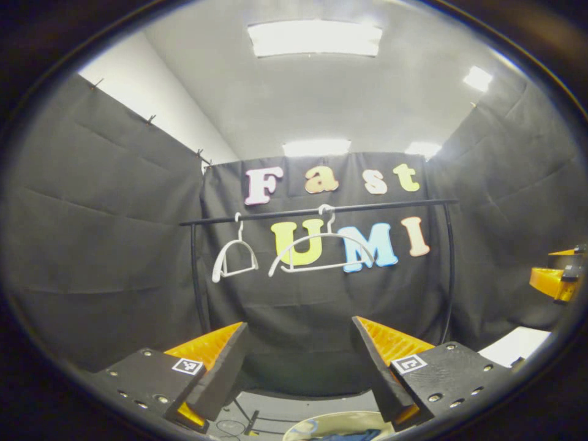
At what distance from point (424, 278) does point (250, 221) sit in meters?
1.190

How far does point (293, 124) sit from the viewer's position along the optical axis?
8.504ft

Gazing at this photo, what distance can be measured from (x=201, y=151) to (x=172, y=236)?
93.7 centimetres

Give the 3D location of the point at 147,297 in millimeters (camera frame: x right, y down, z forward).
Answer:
(-718, 431, 691)

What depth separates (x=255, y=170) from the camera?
1.446m

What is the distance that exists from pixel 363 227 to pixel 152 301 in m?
1.279

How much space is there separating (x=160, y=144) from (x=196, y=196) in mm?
539

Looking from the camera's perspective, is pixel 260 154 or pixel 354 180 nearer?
pixel 354 180

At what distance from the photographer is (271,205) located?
4.378 feet

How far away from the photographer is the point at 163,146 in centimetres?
103.9

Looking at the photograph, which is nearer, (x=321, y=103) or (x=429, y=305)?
(x=429, y=305)

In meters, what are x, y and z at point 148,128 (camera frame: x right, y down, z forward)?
(-0.951, -0.687, 0.877)

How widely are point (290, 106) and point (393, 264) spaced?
96.07 inches

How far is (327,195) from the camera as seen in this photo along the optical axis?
1293 millimetres

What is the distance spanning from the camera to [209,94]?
182.3 cm

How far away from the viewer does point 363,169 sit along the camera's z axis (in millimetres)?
1307

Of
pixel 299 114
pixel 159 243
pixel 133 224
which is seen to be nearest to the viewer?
pixel 133 224

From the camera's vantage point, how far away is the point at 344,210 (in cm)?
57.9

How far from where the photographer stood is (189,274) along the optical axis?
3.495 feet

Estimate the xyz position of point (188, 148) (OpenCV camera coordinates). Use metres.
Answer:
(-0.860, -0.667, 1.331)

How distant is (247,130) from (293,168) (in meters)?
1.838

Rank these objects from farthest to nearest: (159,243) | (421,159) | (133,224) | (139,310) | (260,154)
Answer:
(260,154) > (421,159) > (159,243) > (133,224) > (139,310)
